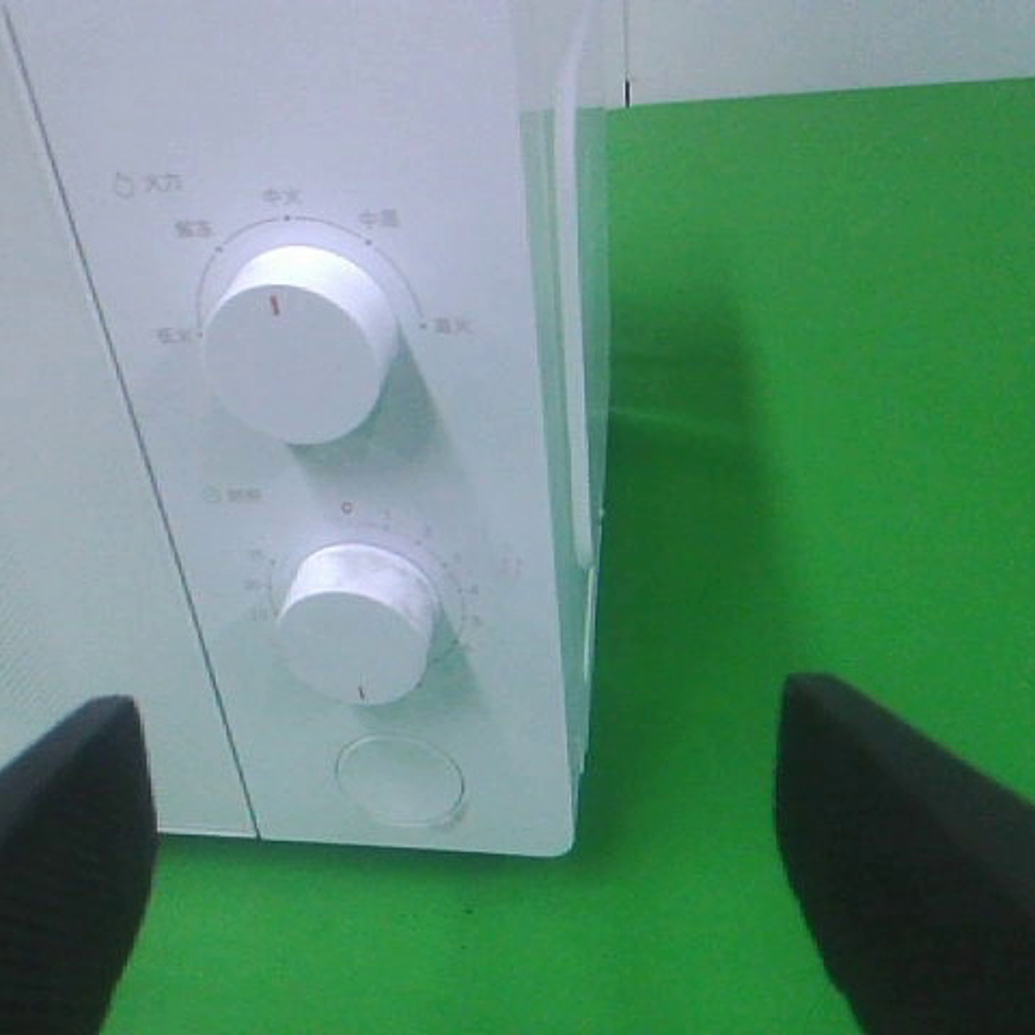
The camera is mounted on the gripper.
The round button at pixel (397, 783) lies at roughly 289 mm from the camera.
Measured across, the round button at pixel (397, 783) comes to 35 mm.
